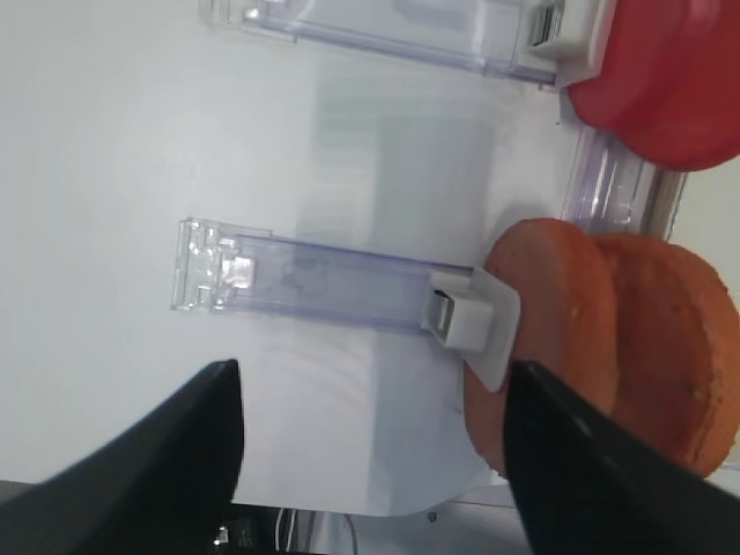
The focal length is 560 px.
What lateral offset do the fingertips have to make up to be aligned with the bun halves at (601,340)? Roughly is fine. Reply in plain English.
Should be 65 mm to the right.
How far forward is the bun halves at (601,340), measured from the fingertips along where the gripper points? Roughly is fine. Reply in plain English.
Looks like 40 mm.
